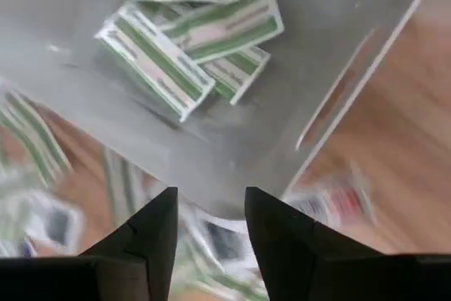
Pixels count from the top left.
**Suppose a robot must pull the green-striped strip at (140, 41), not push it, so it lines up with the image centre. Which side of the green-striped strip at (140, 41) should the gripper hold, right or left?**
right

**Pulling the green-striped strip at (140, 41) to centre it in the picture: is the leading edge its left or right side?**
right

